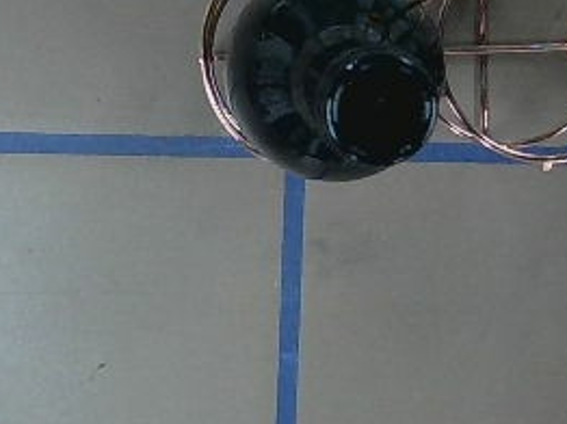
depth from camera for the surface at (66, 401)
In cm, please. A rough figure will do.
I'd say 50 centimetres.
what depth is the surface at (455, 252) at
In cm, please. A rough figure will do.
The surface at (455, 252) sits about 49 centimetres away.
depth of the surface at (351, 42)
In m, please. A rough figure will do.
0.29 metres, roughly.
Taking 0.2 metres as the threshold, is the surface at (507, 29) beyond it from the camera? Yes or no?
Yes.
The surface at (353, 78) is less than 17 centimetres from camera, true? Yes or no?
No.
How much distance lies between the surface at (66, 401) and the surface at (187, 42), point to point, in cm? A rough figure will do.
Roughly 19 centimetres.
